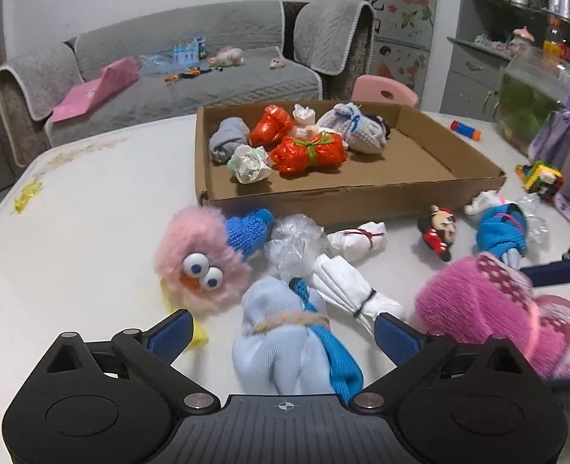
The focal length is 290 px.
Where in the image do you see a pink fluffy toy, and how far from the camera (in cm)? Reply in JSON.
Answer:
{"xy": [202, 264], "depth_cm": 16.3}

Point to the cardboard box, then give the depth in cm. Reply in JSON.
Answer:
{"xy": [348, 203], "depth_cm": 22.1}

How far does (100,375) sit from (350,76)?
126.0 cm

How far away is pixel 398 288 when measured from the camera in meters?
0.201

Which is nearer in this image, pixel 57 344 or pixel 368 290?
pixel 57 344

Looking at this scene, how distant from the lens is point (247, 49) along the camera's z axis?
1.311m

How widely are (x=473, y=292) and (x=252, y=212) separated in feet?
0.488

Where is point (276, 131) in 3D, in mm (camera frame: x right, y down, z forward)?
(-10, -121, 333)

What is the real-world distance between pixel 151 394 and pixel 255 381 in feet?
0.226

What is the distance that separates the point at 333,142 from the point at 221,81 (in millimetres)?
898

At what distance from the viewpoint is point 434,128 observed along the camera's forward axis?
35.9cm

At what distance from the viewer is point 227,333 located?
0.562 ft

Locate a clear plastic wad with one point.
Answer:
[294,245]

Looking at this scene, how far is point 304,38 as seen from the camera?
1.143m

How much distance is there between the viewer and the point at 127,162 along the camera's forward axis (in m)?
0.340

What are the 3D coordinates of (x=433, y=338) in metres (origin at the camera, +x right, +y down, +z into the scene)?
(0.056, 0.039, 0.093)

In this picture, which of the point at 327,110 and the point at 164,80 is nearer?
the point at 327,110

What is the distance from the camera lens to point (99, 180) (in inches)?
12.22

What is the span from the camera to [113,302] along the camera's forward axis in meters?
0.183

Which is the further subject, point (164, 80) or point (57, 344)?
point (164, 80)
